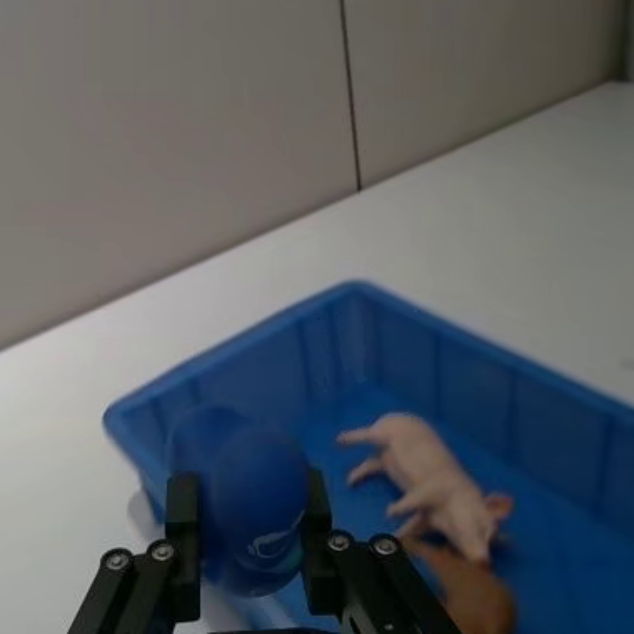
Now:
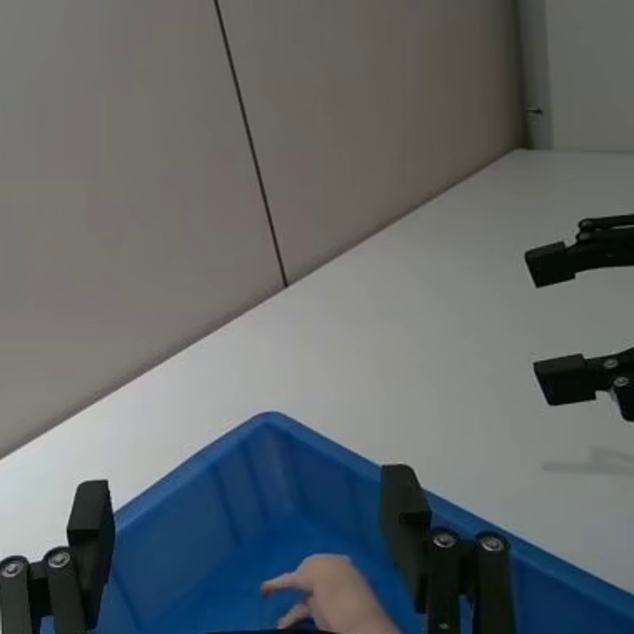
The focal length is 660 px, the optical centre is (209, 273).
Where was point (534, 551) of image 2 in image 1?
[627, 410]
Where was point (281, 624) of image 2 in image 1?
[352, 472]
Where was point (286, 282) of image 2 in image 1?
[359, 186]
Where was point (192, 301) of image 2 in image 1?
[268, 192]
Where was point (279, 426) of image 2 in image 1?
[368, 294]
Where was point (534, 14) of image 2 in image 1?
out of view
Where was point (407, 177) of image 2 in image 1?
[494, 96]
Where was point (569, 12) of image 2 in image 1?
out of view
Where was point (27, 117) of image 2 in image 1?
out of view
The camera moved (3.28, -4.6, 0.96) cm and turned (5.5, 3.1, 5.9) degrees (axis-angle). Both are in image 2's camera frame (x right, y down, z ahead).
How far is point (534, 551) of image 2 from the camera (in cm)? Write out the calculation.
In image 1: (627, 410)
Lens distortion: small
With the camera's turn undone = (627, 410) rotated by (-5.5, -3.1, -5.9) degrees = (602, 430)
Disparity in y = 430 - 551 = -121 px
Pixels from centre = 430 - 273 = 157 px
Depth = (focal length * move down - pixels from centre * move ahead) / disparity = (660 * (-4.6) - 157 * 0.96) / (-121) = (-3036 - 150.72) / (-121) = -3186.72 / (-121) = 26.3 cm
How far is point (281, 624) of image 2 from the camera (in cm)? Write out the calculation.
In image 1: (352, 472)
Lens distortion: small
With the camera's turn undone = (352, 472) rotated by (-5.5, -3.1, -5.9) degrees = (342, 526)
Disparity in y = 526 - 624 = -98 px
Pixels from centre = 526 - 273 = 253 px
Depth = (focal length * move down - pixels from centre * move ahead) / disparity = (660 * (-4.6) - 253 * 0.96) / (-98) = (-3036 - 242.88) / (-98) = -3278.88 / (-98) = 33.5 cm
